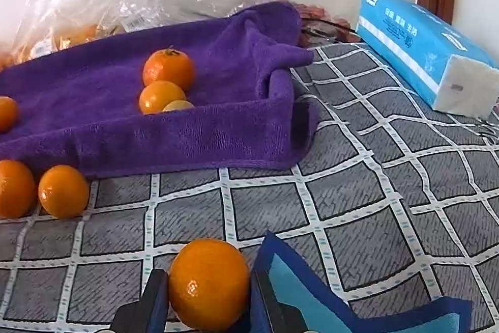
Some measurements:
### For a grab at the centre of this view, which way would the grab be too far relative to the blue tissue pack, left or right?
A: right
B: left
B

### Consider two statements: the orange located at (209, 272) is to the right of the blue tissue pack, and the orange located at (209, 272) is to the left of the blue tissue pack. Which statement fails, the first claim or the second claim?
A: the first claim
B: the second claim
A

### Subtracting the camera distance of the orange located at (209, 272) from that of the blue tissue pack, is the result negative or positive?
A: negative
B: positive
B

